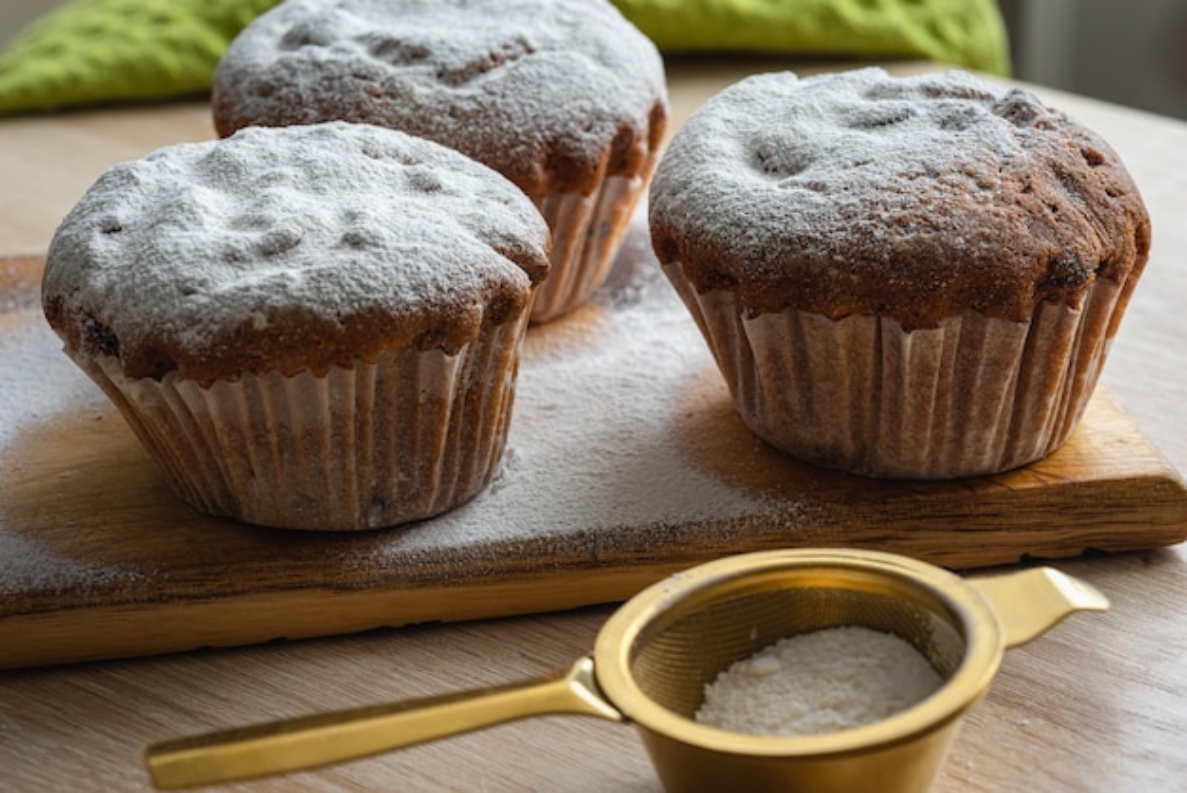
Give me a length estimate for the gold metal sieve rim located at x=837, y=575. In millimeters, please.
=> 53 mm
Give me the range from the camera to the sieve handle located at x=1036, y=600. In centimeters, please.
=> 34.5 cm
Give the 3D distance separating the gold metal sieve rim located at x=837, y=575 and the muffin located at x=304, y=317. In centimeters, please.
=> 8.6 cm
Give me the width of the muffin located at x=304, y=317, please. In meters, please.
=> 0.072 m
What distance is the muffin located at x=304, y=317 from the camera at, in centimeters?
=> 37.8 cm
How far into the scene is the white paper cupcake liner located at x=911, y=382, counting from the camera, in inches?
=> 15.7 in
